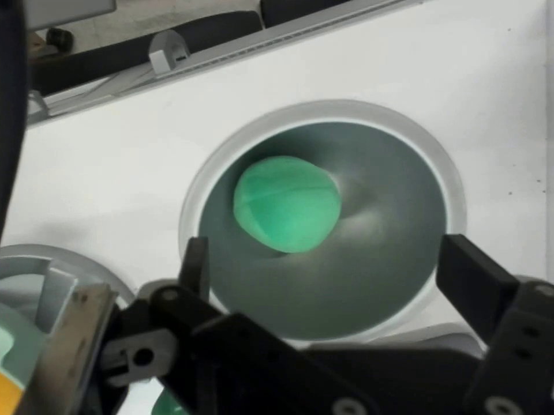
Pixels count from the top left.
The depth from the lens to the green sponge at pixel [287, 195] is 24 centimeters.
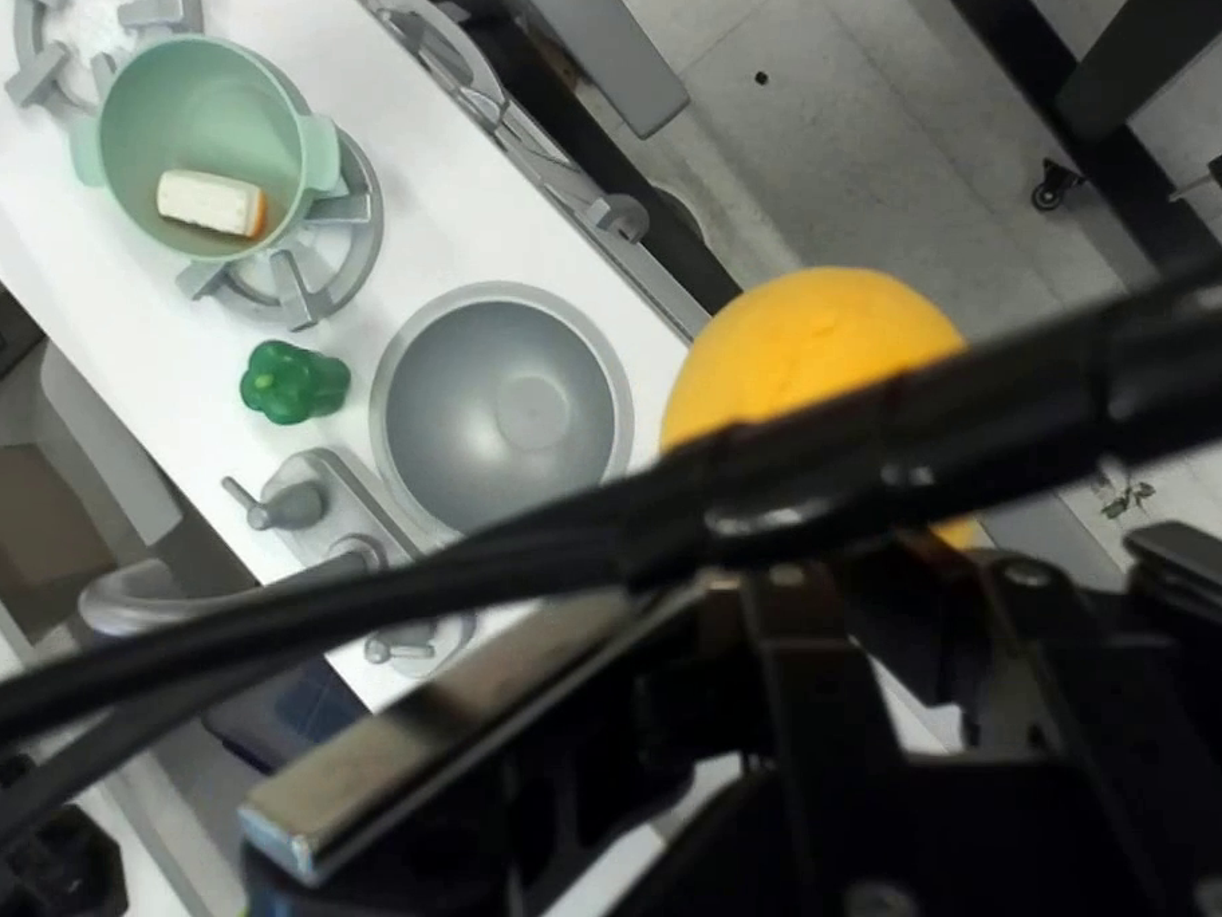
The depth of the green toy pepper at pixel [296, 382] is 54 centimeters.
